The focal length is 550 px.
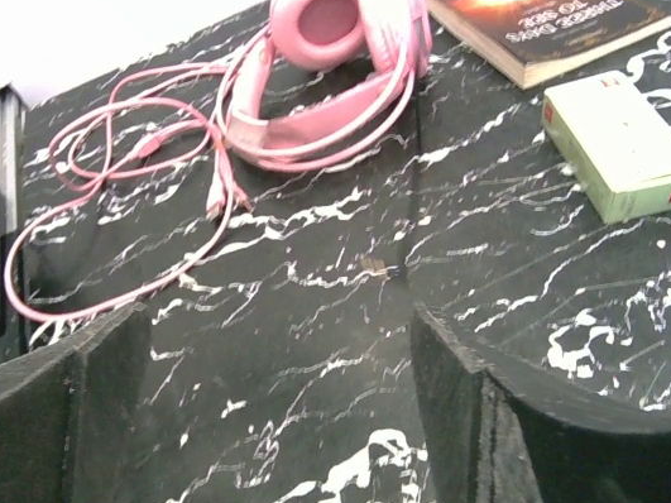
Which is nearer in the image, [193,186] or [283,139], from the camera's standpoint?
[283,139]

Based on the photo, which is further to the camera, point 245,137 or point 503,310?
point 245,137

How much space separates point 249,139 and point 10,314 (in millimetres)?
240

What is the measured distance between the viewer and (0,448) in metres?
0.073

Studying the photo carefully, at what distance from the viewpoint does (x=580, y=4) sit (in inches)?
20.19

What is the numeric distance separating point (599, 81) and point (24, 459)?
0.428m

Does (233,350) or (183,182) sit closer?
(233,350)

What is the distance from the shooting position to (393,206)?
16.32 inches

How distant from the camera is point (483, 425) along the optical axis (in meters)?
0.093

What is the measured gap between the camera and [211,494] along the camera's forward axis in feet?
0.996

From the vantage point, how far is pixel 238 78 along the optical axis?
19.31 inches

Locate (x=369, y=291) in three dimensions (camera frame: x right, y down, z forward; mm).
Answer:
(22, 27, 370)

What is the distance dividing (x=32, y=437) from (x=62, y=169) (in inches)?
20.95

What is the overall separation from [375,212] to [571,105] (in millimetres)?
156

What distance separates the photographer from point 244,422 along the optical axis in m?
0.328

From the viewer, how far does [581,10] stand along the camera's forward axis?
506 mm

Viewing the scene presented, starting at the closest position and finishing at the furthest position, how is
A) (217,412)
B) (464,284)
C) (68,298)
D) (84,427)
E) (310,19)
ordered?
(84,427), (217,412), (464,284), (68,298), (310,19)

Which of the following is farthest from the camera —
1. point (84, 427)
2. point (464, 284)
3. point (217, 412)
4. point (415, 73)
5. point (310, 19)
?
point (310, 19)

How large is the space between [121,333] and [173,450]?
231mm

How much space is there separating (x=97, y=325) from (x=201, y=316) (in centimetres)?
27.4

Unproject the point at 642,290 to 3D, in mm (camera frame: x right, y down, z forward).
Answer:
(179, 23, 330)

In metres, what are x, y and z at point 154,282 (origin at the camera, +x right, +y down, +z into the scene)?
(-0.141, 0.024, 0.418)

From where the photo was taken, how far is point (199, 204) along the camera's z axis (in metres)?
0.464
